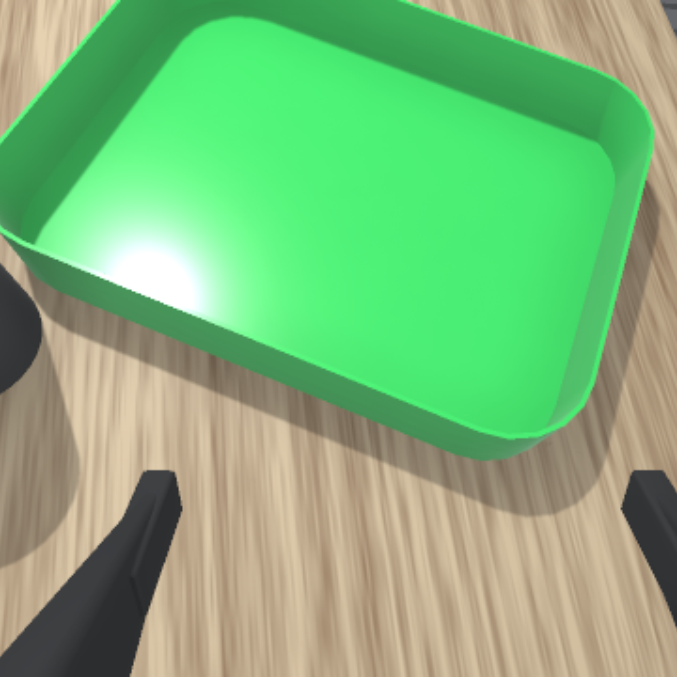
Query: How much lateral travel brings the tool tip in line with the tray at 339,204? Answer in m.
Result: 0.02 to the left
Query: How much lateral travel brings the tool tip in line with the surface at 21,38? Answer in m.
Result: 0.21 to the left
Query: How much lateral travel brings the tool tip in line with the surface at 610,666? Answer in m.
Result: 0.09 to the right
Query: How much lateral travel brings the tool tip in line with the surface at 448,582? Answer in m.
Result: 0.03 to the right
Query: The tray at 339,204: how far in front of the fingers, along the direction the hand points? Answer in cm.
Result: 22
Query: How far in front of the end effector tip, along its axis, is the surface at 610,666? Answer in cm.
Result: 5
